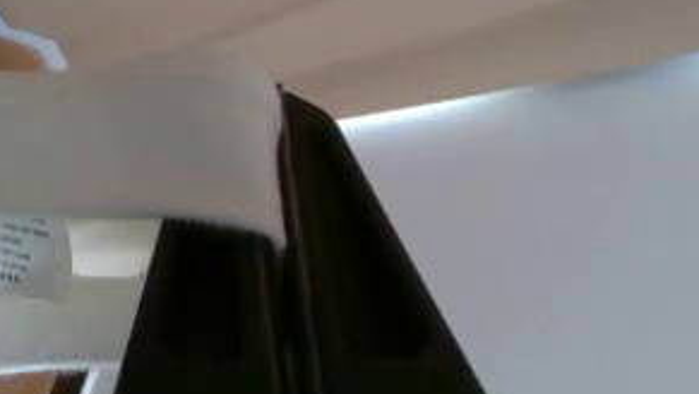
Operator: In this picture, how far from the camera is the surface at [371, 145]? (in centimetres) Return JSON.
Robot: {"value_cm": 125.7}
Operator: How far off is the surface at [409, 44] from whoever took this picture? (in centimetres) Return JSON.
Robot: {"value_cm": 112.7}
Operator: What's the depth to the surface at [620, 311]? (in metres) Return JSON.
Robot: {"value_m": 0.906}
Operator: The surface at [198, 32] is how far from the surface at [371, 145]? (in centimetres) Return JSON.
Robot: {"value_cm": 33.1}
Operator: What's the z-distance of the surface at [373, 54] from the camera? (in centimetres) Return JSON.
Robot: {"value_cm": 116.3}
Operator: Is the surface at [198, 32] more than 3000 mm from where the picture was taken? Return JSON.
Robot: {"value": false}
